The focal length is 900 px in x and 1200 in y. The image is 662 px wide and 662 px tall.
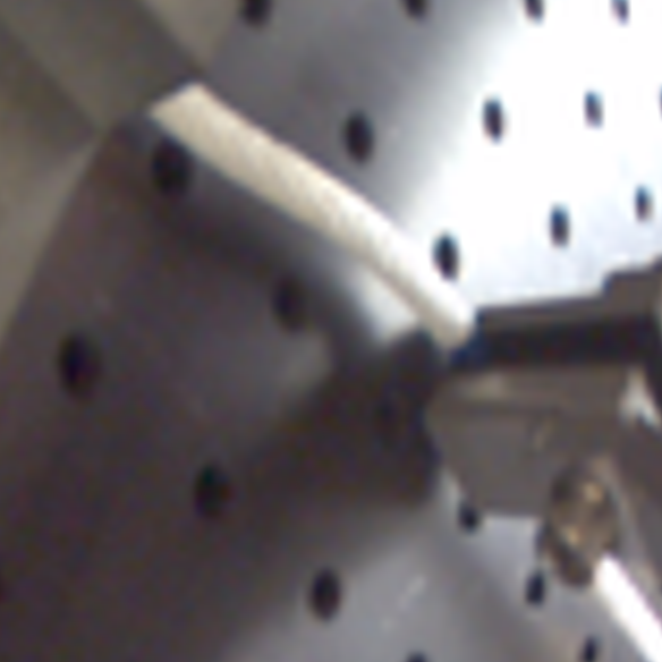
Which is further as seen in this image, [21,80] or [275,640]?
[275,640]

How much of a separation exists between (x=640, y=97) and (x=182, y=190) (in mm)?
141

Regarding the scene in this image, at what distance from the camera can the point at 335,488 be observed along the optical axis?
6.30 inches

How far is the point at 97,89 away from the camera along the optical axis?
4.64 inches

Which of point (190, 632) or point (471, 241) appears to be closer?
point (190, 632)

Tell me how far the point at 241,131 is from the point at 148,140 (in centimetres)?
1.5

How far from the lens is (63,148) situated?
0.124 metres

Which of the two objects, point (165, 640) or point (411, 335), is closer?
point (165, 640)

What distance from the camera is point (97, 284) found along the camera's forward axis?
13.2 centimetres

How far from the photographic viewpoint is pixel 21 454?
123 millimetres

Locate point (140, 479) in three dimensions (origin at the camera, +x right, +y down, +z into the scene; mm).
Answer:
(-30, 17, 136)

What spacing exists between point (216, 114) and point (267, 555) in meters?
0.057

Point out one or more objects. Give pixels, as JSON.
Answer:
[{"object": "cable", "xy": [309, 199]}]

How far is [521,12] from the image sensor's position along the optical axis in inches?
7.75

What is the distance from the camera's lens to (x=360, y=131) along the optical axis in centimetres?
16.9

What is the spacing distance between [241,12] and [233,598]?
7.7 cm

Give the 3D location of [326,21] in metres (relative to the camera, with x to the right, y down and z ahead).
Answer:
(-0.001, -0.043, 0.161)

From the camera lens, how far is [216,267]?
145 millimetres
